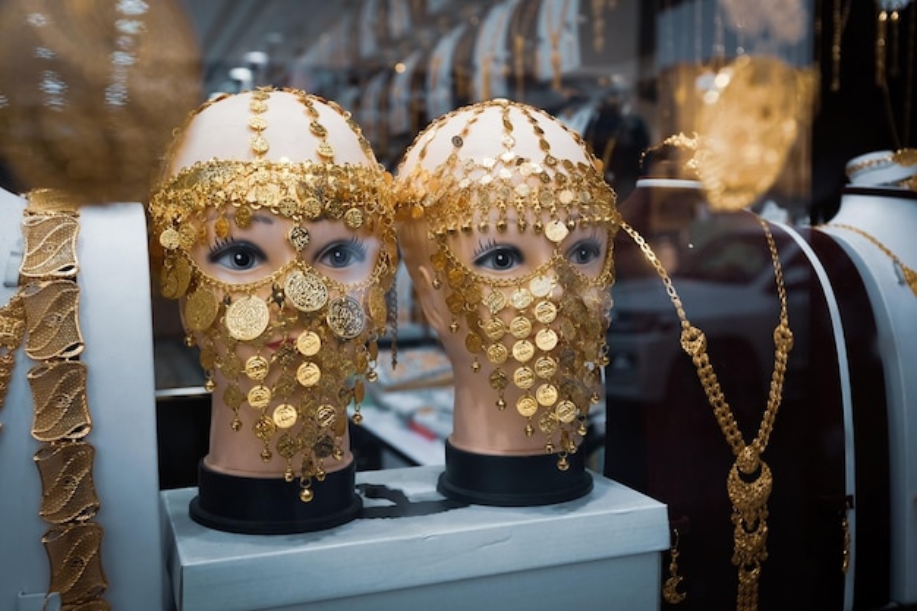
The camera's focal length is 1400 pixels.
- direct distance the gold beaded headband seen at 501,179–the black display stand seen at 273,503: 335 millimetres.
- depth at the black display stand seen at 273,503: 1151 millimetres.
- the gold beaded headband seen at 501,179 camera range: 1202 millimetres.
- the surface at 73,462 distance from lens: 1016 millimetres.
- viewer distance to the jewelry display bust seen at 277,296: 1110 millimetres.
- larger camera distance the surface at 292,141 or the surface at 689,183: The surface at 689,183.
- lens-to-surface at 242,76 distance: 1196 millimetres.
